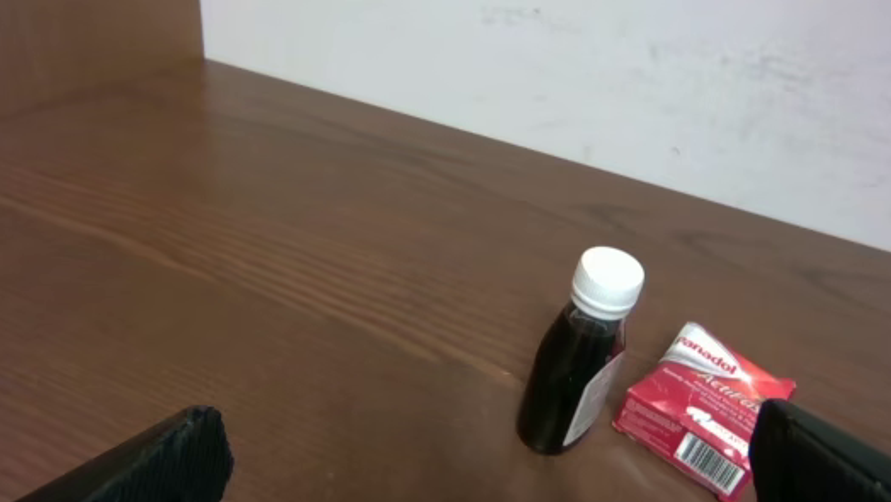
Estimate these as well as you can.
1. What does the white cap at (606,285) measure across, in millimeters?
Approximately 29 mm
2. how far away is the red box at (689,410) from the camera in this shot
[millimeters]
Approximately 286 mm
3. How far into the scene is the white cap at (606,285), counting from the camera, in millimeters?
Approximately 239 mm
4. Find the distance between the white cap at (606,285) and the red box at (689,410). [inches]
Approximately 4.0 in
